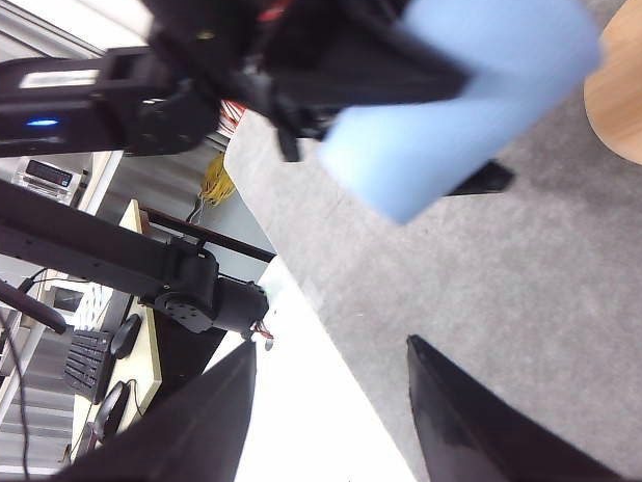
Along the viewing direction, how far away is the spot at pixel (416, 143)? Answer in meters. Looks like 0.184 m.
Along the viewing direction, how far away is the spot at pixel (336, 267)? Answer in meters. Looks like 0.505 m.
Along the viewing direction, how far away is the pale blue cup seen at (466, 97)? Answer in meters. Looks like 0.169 m.
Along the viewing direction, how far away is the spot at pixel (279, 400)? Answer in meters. Looks like 0.508 m.
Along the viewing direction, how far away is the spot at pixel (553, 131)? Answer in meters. Looks like 0.342 m.
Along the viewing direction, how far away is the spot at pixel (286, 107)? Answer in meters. Looks like 0.211 m.
